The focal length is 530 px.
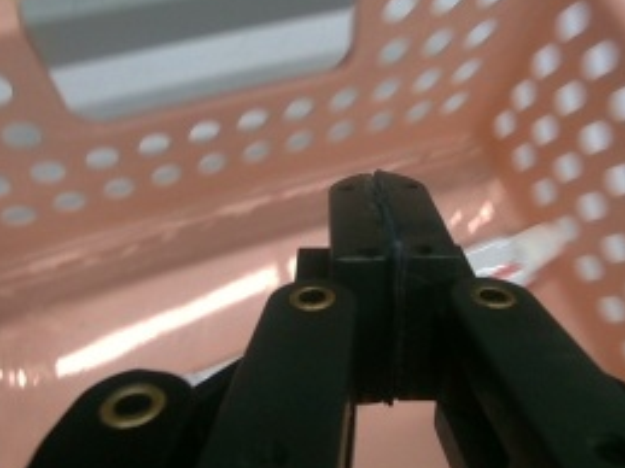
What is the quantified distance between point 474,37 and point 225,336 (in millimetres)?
124

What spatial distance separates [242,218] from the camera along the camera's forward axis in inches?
7.45

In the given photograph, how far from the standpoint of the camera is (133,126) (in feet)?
0.491

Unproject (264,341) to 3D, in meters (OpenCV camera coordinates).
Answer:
(-0.006, 0.014, 0.068)

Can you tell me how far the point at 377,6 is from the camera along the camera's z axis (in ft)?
0.460

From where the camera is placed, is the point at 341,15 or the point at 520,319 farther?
the point at 341,15

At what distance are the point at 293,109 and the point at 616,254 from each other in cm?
10.8

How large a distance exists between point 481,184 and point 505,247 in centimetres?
3.7

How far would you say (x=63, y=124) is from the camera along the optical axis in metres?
0.141

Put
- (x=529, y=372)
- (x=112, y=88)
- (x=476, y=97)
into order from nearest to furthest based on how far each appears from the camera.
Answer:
(x=529, y=372)
(x=112, y=88)
(x=476, y=97)

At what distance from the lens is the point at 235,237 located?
0.187 meters

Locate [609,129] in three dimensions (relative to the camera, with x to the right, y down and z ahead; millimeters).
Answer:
(84, -30, 143)

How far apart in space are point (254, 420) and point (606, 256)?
0.141 meters

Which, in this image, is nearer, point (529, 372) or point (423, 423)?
point (529, 372)

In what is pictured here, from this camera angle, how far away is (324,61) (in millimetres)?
153

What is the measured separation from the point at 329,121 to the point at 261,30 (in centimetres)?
4.5

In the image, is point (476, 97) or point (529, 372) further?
point (476, 97)

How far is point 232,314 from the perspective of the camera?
0.176 m

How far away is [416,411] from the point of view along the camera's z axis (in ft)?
0.543

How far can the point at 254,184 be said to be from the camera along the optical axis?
18.9cm

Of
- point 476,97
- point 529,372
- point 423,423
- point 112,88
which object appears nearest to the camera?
point 529,372

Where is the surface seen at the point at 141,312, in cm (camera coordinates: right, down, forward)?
(-5.6, 2.6, 17.5)

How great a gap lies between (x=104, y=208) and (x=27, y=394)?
2.41 inches
